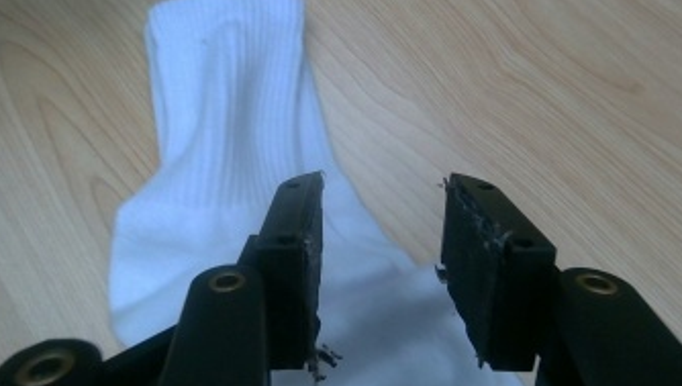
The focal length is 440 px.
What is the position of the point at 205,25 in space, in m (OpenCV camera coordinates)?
(-0.060, -0.074, 0.194)

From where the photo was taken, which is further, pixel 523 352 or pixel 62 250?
pixel 62 250

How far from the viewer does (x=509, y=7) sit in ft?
0.753

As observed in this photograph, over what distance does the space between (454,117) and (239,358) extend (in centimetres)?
16.9

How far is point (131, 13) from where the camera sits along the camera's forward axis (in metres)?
0.216

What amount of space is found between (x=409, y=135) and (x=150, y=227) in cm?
11.4

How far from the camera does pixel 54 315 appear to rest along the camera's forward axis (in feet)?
0.534

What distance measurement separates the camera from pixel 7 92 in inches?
7.72

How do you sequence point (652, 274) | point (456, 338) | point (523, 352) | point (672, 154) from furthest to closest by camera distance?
point (672, 154)
point (652, 274)
point (456, 338)
point (523, 352)

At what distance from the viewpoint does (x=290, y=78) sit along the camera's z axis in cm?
19.8

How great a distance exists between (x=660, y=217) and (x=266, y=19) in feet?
0.633

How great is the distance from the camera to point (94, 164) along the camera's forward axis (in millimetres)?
186

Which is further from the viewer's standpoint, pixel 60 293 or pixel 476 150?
pixel 476 150

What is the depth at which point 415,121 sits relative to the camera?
201mm

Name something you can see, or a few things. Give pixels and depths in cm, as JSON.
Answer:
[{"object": "white sock", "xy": [223, 131], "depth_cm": 17.7}]

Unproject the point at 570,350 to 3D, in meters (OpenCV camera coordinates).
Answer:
(0.031, 0.021, 0.060)

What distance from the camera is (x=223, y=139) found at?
17.6cm
